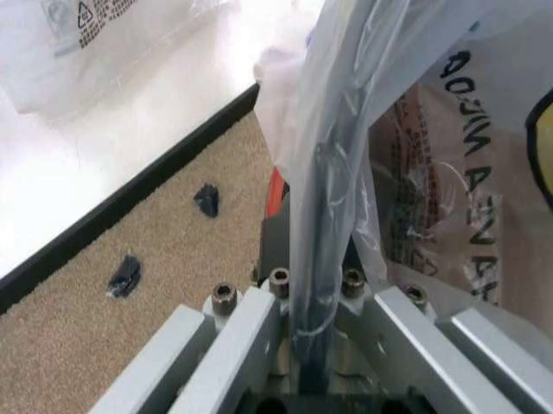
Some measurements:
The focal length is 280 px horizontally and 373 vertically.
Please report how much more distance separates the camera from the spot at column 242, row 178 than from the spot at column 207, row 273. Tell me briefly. It's 8.6 cm farther away.
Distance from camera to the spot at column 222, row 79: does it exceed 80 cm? no
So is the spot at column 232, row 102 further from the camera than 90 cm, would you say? no
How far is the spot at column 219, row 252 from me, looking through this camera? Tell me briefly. Its depth is about 53.3 cm.
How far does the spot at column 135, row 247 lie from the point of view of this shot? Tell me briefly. About 51.7 cm.
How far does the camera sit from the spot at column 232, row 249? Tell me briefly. It's 53.7 cm away.
